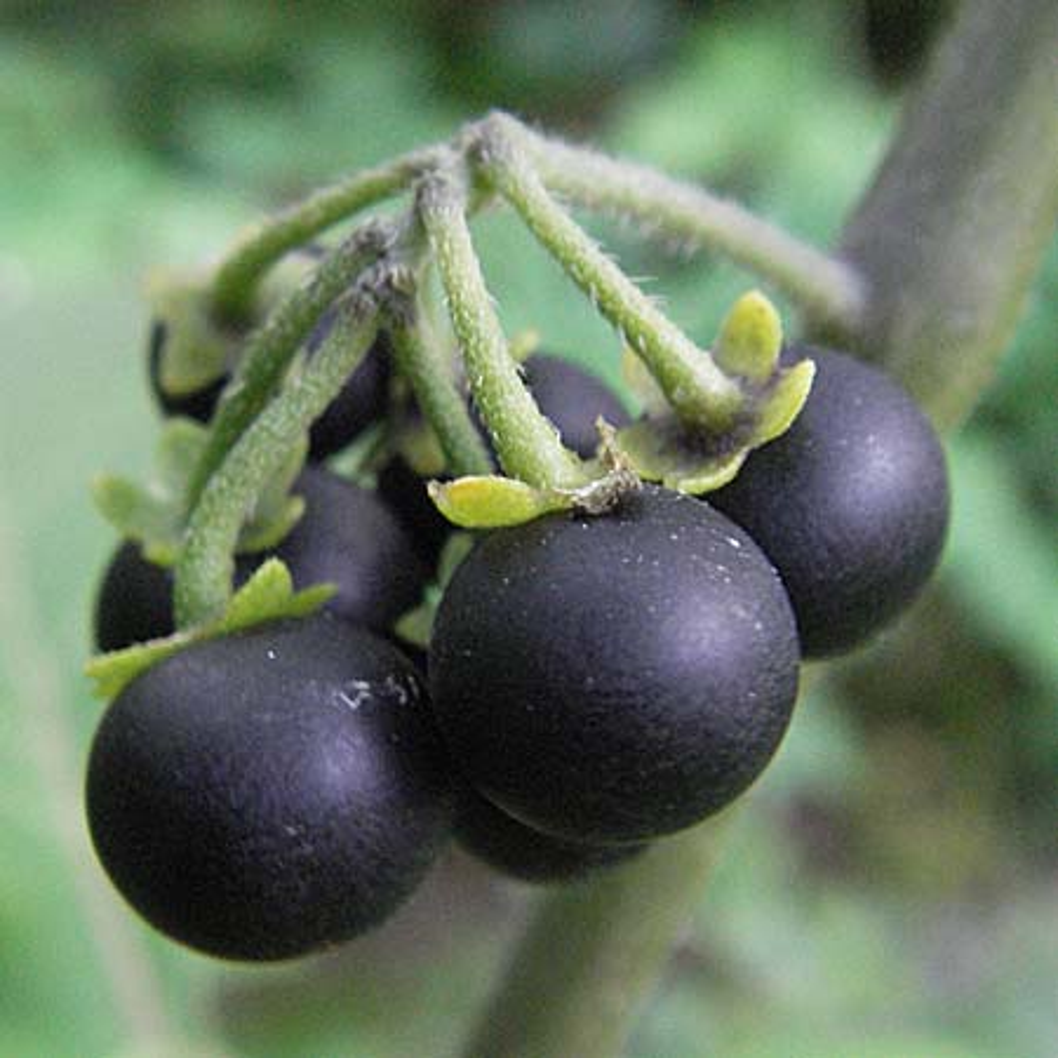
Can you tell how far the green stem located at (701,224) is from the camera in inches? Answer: ~2.7 inches.
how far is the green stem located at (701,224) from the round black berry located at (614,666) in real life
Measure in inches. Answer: ~0.6 inches.
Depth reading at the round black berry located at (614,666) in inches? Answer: ~2.2 inches.
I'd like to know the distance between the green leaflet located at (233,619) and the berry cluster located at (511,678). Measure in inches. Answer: ~0.3 inches.
